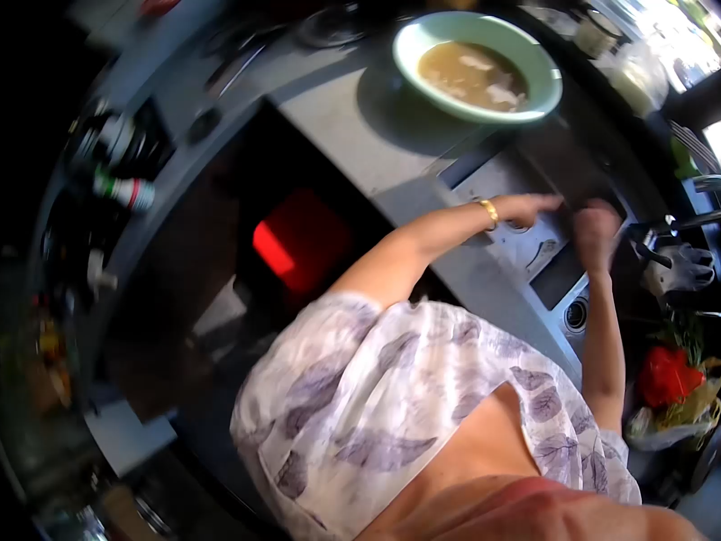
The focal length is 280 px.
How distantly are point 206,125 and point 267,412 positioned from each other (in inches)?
30.11

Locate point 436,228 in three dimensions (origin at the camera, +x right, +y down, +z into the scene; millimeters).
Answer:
(99, -56, 354)

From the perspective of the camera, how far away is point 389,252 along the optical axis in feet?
1.057

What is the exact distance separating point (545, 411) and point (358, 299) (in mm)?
207

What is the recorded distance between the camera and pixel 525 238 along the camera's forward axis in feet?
2.244

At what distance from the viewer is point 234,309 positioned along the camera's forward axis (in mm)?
1408

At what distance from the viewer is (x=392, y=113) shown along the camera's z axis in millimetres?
548

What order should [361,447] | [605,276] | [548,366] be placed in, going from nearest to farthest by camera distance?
[361,447] → [548,366] → [605,276]

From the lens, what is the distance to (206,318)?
140.1 cm

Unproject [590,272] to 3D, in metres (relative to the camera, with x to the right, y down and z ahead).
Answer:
(0.370, -0.004, 0.338)

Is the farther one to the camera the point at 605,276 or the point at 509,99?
the point at 509,99

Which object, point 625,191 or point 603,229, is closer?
point 603,229

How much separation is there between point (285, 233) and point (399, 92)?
2.122 feet

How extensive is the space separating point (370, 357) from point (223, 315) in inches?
57.01

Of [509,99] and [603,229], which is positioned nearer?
[603,229]

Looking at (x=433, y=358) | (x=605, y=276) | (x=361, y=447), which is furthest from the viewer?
(x=605, y=276)

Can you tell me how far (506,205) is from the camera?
394mm

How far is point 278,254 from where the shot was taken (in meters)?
0.872

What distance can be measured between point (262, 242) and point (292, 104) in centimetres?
46.6

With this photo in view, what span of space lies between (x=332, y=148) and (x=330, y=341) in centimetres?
47.7

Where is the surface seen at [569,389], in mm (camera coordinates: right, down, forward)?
(235, 133, 229)

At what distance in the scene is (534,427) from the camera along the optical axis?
17.3 centimetres

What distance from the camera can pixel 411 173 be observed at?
52.2 cm
